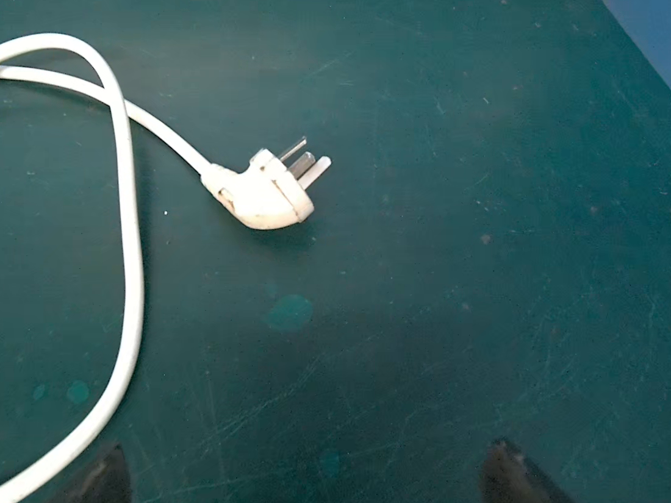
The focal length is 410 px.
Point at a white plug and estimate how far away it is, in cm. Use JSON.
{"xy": [262, 194], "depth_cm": 17.8}
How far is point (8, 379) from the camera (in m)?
0.160
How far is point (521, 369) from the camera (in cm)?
16.8
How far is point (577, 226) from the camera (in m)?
0.204
